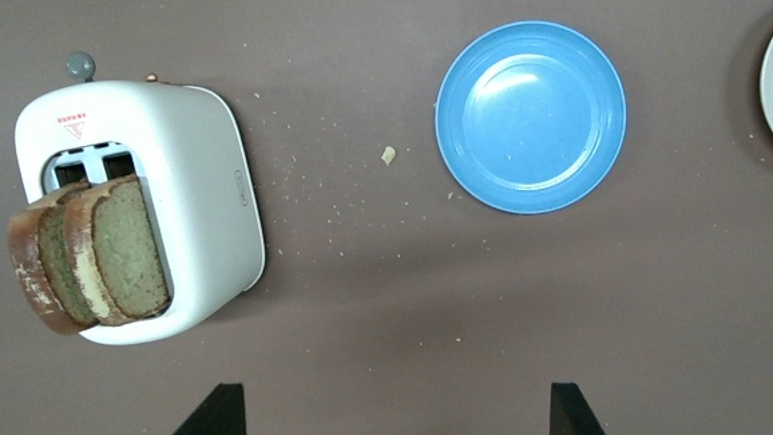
Along the gripper's forward direction, how far do the fingertips have left to the blue plate at (530,102)? Tell me briefly.
Answer: 40.0 cm ahead.
How far should the hand move laterally to line up with the blue plate at (530,102)? Tell me briefly.
Answer: From here, 11.4 cm to the right.
Ignoring left-right and up-down, how far ahead of the fingers along the gripper's axis is the slice at (114,256)? Tell me briefly.
Answer: Approximately 21.5 cm.
Camera view: the slice at (114,256) left or right of the gripper? Tell me briefly.
Answer: Should be left.
